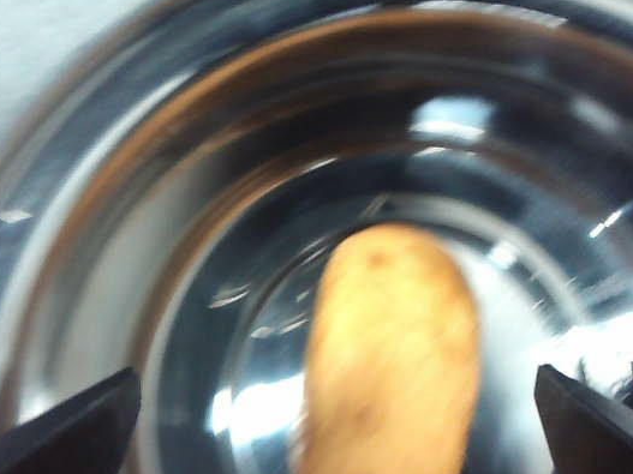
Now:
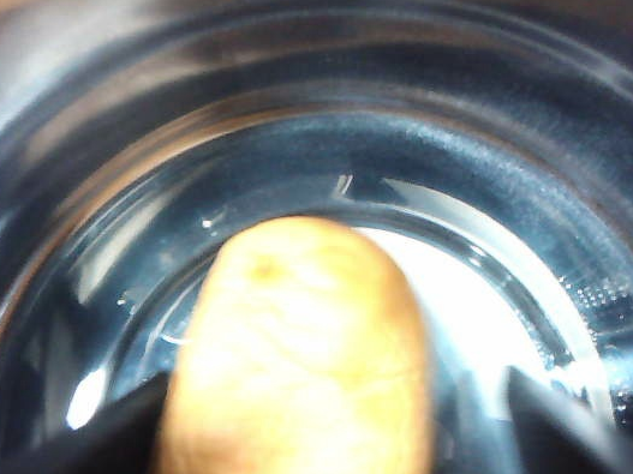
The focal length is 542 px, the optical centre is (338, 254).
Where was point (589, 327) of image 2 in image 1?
[584, 312]
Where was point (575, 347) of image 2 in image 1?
[574, 327]
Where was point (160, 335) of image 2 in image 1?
[276, 312]
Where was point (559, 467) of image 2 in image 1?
on the gripper
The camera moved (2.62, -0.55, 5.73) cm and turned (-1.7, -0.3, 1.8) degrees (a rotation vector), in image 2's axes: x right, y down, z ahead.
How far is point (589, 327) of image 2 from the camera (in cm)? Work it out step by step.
Same point in image 1: (584, 312)
Lens distortion: small
With the camera's turn undone = (584, 312) rotated by (1.7, 0.3, -1.8) degrees = (588, 288)
Disparity in y = 288 - 327 = -39 px
Pixels from centre = 288 - 254 = 34 px
Depth = (focal length * move down - pixels from centre * move ahead) / disparity = (542 * (-0.55) - 34 * 5.73) / (-39) = (-298.1 - 194.82) / (-39) = -492.92 / (-39) = 12.6 cm
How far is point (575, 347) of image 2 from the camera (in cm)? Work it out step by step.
Same point in image 1: (574, 327)
Lens distortion: small
With the camera's turn undone = (574, 327) rotated by (1.7, 0.3, -1.8) degrees = (579, 303)
Disparity in y = 303 - 347 = -44 px
Pixels from centre = 303 - 254 = 49 px
Depth = (focal length * move down - pixels from centre * move ahead) / disparity = (542 * (-0.55) - 49 * 5.73) / (-44) = (-298.1 - 280.77) / (-44) = -578.87 / (-44) = 13.2 cm
